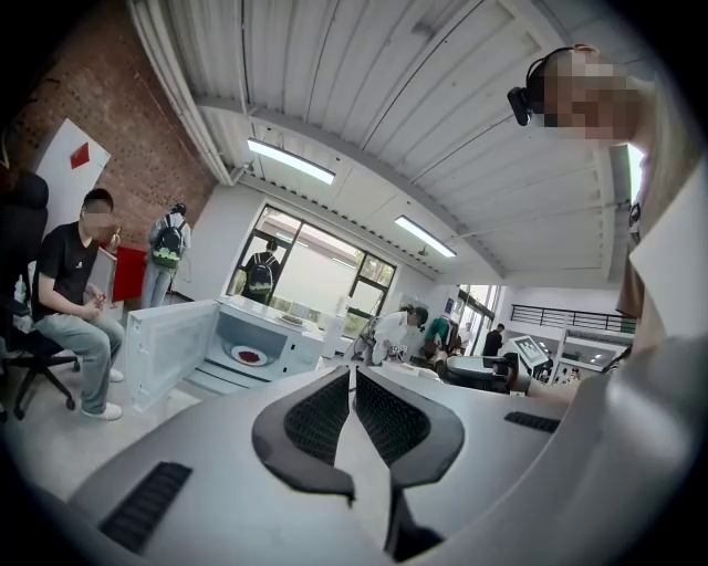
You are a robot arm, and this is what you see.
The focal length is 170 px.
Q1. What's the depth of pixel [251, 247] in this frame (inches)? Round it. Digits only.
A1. 132

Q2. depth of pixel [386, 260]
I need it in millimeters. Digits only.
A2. 4291

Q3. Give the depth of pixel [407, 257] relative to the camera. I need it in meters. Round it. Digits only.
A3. 4.19

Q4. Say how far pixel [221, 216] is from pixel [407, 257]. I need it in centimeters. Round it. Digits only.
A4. 444

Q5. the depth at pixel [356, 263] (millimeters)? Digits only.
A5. 4179

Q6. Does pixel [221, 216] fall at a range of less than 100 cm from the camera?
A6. no

